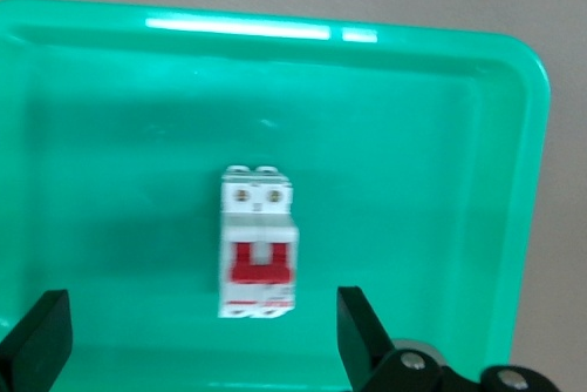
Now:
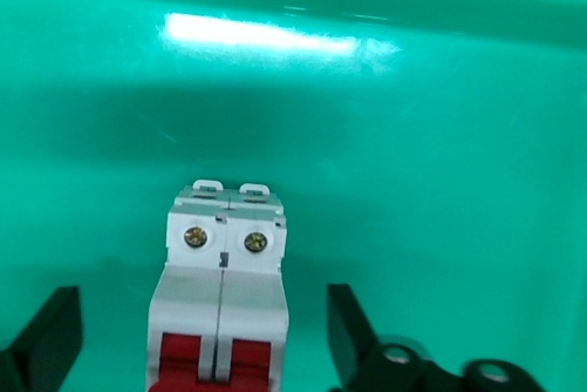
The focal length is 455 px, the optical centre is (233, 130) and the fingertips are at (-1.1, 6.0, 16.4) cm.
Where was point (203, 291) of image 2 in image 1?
[250, 221]
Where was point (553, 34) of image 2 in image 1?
[436, 69]
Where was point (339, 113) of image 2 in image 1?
[315, 120]
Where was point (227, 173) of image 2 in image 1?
[249, 160]
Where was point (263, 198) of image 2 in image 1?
[274, 173]
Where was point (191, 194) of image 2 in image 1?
[231, 173]
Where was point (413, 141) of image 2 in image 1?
[359, 134]
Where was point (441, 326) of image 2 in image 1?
[385, 247]
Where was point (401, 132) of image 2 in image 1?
[352, 129]
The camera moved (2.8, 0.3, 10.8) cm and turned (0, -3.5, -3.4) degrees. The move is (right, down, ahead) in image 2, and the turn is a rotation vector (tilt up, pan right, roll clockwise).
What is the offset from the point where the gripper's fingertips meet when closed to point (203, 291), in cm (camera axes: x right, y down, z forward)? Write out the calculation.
Match in image 1: (250, 221)
Lens distortion: small
With the camera's turn undone = (250, 221) rotated by (0, 3.5, 3.4) degrees = (272, 223)
Disparity in x = 272 - 203 = 69 px
Pixels from centre = 272 - 233 = 39 px
Depth = (focal length * move right - pixels from centre * move ahead) / disparity = (455 * 2.8 - 39 * 10.8) / 69 = (1274 - 421.2) / 69 = 852.8 / 69 = 12.4 cm
Right of the camera = (x - centre x) * depth / focal length = (203 - 233) * 12.4 / 455 = -0.8 cm
Down from the camera = (y - centre y) * depth / focal length = (291 - 130) * 12.4 / 455 = 4.4 cm
Offset = (right, down, depth) - fingertips = (-0.8, 4.4, 12.4) - (-1.1, 6.0, 16.4) = (0.3, -1.6, -4.0) cm
If I closed now, would that point be between the fingertips? no
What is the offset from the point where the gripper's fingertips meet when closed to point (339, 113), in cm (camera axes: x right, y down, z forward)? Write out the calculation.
Match in image 1: (315, 120)
Lens distortion: small, but the parallax is too slight for a reliable depth
Depth by eye ~ 17.0 cm
Right of the camera = (x - centre x) * depth / focal length = (339 - 233) * 17.0 / 455 = 4.0 cm
Down from the camera = (y - centre y) * depth / focal length = (113 - 130) * 17.0 / 455 = -0.6 cm
Offset = (right, down, depth) - fingertips = (4.0, -0.6, 17.0) - (-1.1, 6.0, 16.4) = (5.1, -6.6, 0.6) cm
If I closed now, would that point be between the fingertips? no
